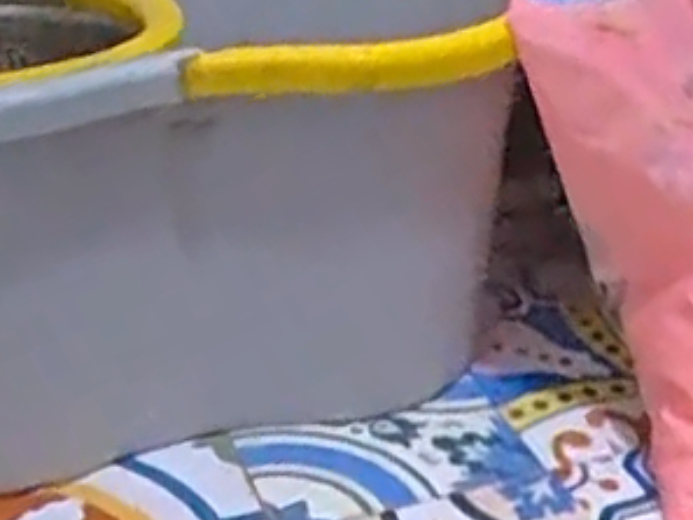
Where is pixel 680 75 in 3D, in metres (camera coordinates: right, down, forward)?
(0.174, -0.096, 0.678)

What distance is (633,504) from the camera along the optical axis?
67.4 cm

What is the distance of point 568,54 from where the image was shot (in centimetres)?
64.5

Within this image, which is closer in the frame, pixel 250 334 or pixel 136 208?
pixel 136 208

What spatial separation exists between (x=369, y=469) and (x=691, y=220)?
21.0cm

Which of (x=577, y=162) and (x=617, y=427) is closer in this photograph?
(x=577, y=162)

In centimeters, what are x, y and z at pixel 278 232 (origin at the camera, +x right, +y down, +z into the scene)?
(-3.5, -1.5, 67.5)

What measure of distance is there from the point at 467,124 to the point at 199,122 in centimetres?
15.7

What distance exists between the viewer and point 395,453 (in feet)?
2.322

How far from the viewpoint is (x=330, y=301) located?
715 mm

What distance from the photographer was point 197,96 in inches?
23.22

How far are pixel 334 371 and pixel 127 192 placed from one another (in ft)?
0.604

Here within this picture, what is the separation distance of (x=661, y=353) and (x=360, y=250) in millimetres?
166

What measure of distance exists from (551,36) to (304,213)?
15.4 centimetres

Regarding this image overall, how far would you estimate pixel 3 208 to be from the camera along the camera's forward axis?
589mm

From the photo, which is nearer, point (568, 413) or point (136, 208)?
point (136, 208)

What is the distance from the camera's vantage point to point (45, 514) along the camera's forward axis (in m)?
0.663

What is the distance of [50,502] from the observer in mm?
671

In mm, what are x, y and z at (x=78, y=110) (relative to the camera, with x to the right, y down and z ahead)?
(-117, -65, 565)

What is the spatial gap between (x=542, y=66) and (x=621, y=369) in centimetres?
22.2

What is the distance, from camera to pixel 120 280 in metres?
0.651
